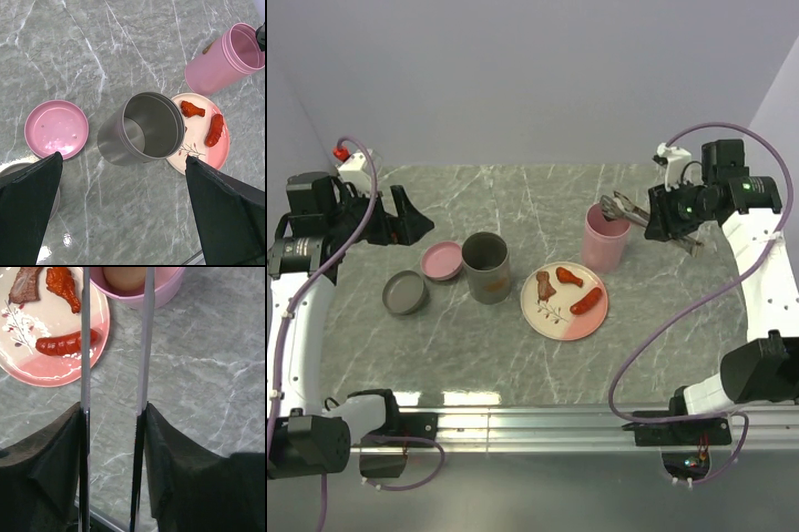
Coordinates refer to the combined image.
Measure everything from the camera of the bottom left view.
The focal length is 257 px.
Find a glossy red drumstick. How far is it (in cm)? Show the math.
Pixel: (63, 282)
Edges: (48, 269), (78, 299)
Size in pixels = sqrt((78 - 48)^2 + (299 - 269)^2) = 42 px
True size: about 5.6 cm
Depth = focal length * true size / size in pixels = 257 * 5.6 / 42 = 34.3 cm
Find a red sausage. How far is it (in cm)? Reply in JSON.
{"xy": [62, 344], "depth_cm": 36.5}
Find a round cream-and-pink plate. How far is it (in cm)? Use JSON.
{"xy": [7, 344], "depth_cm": 40.7}
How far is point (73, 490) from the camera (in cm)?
11.6
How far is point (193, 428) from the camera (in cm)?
39.3
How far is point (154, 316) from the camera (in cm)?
37.1
